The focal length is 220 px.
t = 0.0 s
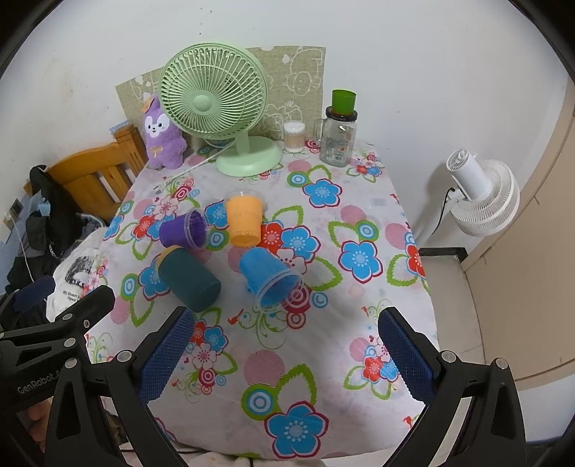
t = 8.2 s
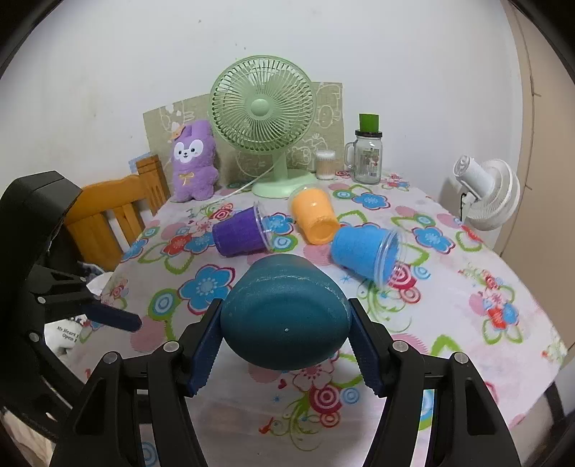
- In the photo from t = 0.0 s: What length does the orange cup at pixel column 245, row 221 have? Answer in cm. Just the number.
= 9.2
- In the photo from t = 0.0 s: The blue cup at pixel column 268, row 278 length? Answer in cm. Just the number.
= 9.1
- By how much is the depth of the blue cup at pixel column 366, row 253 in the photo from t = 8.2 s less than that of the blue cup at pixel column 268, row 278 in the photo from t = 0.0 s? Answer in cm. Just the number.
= 4.7
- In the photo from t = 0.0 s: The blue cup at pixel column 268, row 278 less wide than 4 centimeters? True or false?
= false
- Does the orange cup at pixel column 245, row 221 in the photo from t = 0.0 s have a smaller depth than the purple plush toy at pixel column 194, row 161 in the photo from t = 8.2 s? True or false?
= true
